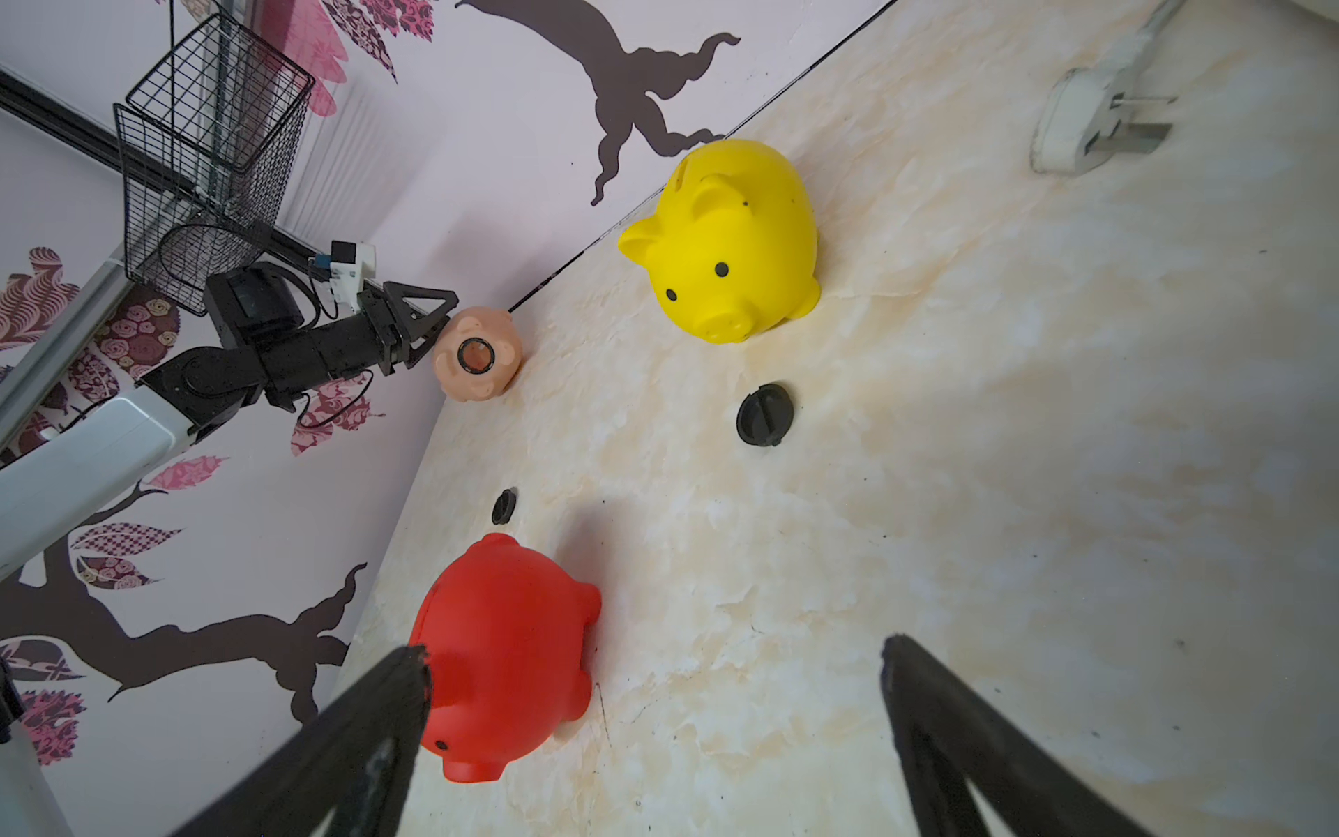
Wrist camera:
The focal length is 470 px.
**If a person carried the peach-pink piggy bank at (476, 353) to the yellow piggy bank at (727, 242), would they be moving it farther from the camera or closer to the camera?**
closer

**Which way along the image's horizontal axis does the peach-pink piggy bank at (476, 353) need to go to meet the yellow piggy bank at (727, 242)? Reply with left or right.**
right

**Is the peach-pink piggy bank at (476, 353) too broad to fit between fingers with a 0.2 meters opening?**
No.

